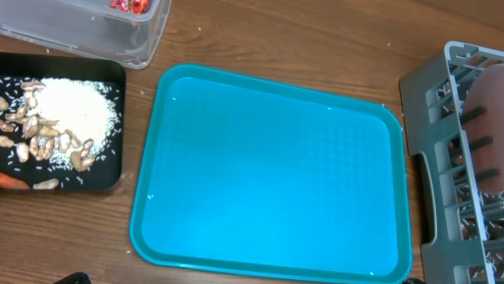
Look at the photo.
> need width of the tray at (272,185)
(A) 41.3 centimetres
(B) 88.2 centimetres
A
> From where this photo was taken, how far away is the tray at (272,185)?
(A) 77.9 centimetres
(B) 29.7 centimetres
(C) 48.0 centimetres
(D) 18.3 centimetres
C
